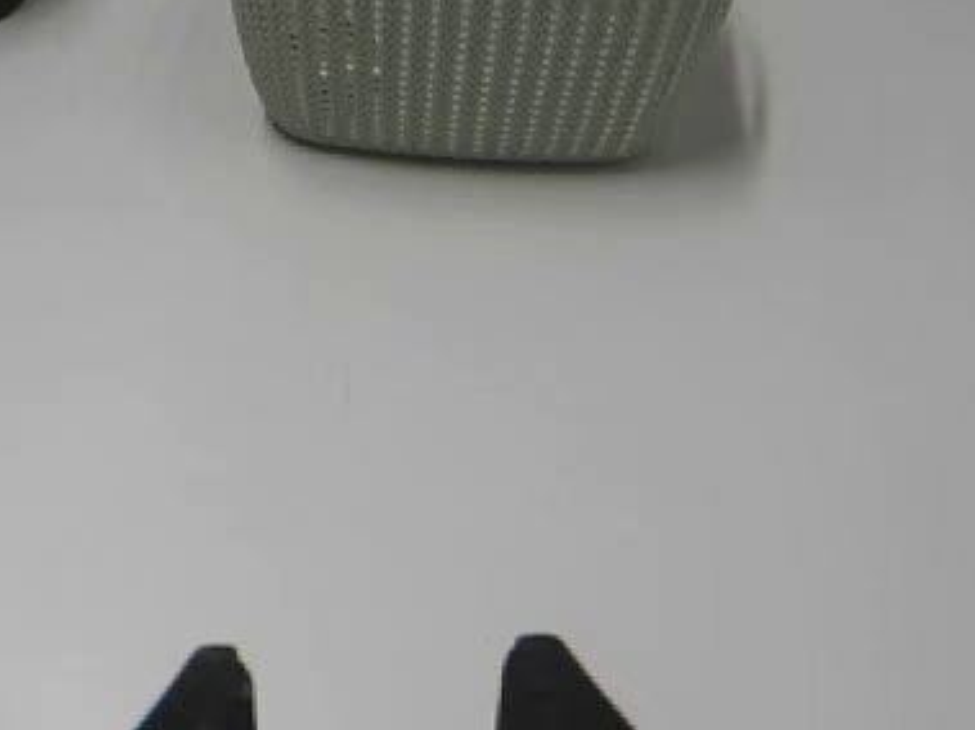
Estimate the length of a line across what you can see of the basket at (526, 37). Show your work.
Actual span ≈ 18.6 cm
Edges: (240, 35), (713, 35)
Apparent span = 713 - 240 = 473 px
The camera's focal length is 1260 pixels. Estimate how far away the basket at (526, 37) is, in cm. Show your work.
Depth = focal length · actual span / apparent span = 1260 · 18.6 / 473 = 49.5 cm
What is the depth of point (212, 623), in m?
0.40
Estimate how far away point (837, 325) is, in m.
0.49
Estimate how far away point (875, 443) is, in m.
0.46
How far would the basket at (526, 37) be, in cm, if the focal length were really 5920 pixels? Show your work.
Depth = focal length · actual span / apparent span = 5920 · 18.6 / 473 = 232.8 cm
